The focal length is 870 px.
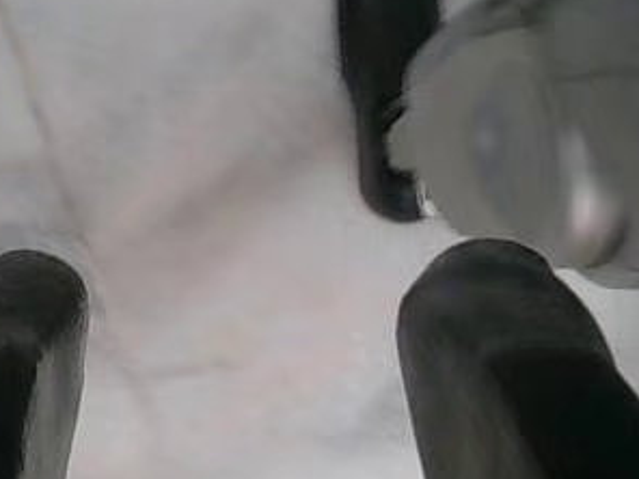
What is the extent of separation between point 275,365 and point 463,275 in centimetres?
57.6

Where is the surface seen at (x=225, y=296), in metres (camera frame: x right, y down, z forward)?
(-0.070, 0.042, 0.644)

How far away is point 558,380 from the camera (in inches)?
2.99

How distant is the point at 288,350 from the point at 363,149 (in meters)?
0.162

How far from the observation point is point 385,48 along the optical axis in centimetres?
58.1

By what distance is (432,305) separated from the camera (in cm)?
9.6

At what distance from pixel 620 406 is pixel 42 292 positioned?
0.176ft

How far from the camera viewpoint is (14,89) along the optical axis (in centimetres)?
58.9

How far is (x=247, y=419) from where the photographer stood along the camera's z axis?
2.211 ft

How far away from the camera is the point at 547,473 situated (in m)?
0.069

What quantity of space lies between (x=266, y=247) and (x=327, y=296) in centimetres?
5.8

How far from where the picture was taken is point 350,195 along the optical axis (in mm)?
631

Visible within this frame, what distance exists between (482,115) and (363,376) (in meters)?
0.396

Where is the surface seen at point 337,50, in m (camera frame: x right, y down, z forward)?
(0.011, -0.128, 0.605)

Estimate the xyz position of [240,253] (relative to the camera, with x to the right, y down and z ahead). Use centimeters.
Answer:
(-5.8, 1.0, 63.6)

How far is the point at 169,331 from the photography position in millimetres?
648

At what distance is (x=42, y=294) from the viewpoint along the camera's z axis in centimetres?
8.5

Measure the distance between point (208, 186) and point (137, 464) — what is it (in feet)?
0.770
